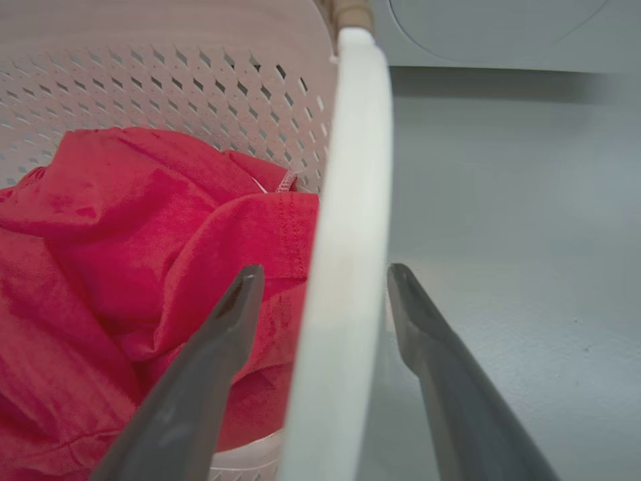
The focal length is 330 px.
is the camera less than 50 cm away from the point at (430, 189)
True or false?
True.

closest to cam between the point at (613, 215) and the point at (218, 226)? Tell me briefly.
The point at (218, 226).

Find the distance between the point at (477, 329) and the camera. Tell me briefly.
Looks like 18.6 cm.

